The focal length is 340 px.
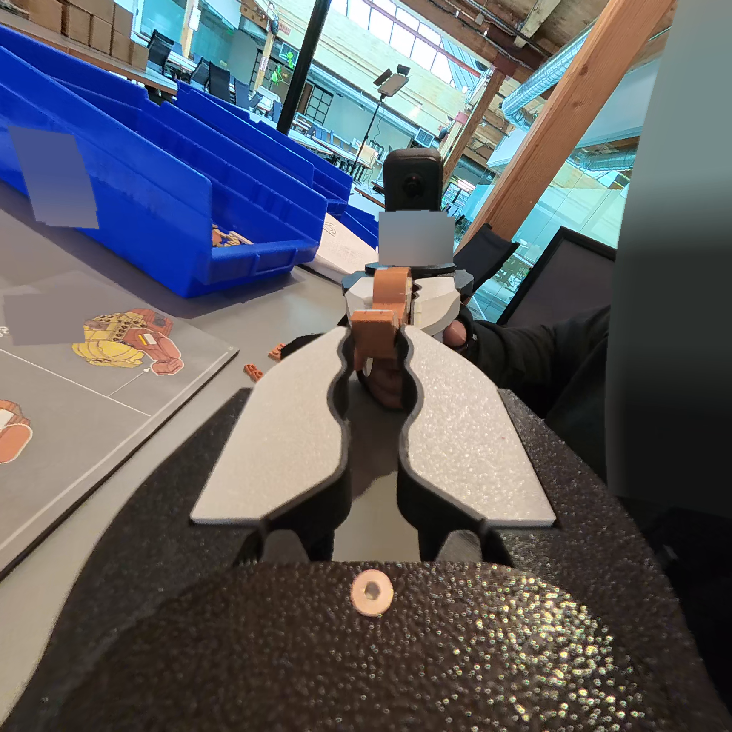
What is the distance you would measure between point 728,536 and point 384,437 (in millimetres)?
213

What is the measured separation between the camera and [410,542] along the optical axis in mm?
208

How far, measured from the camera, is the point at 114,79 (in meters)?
0.402

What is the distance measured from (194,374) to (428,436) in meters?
0.198

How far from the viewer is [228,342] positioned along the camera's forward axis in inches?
11.02

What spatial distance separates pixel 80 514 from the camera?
0.145 m

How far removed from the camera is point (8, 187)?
1.012ft

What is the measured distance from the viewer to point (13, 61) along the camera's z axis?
0.247 m

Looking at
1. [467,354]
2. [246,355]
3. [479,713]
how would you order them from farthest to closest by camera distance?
[467,354] → [246,355] → [479,713]

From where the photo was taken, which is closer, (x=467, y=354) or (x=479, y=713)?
(x=479, y=713)

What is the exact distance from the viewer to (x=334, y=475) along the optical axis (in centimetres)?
7.1

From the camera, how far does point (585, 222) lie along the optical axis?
4.167m

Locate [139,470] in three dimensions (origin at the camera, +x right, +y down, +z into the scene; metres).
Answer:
(-0.108, 0.050, 0.169)

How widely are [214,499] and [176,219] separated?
0.858 ft

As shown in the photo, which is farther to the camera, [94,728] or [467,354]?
[467,354]

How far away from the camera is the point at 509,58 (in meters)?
4.486

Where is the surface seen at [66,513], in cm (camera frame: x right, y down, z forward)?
(-11.7, 5.8, 14.0)

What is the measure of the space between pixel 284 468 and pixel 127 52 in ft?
10.390

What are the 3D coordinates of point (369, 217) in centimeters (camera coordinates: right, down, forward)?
(1.3, -46.3, 105.5)

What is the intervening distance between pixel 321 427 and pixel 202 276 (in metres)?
0.242

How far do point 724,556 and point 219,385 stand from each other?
12.54 inches

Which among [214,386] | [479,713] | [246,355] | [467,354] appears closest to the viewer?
[479,713]
